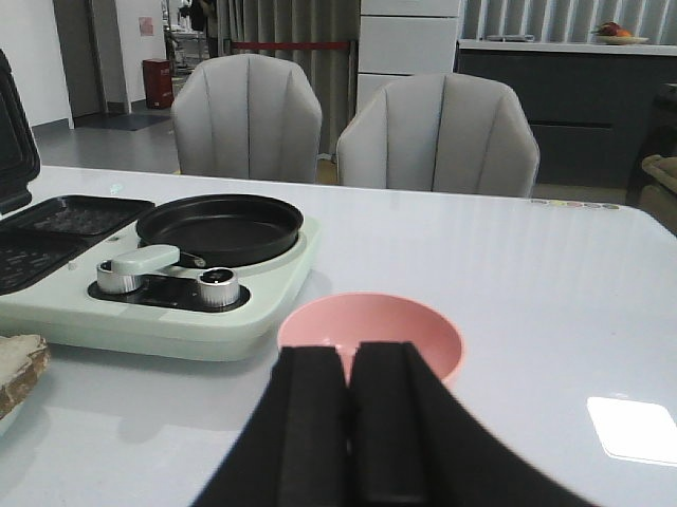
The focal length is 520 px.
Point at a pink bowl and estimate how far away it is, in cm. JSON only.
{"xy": [342, 321], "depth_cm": 42.3}
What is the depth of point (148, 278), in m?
0.437
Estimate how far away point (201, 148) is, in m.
1.738
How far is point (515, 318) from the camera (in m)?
0.516
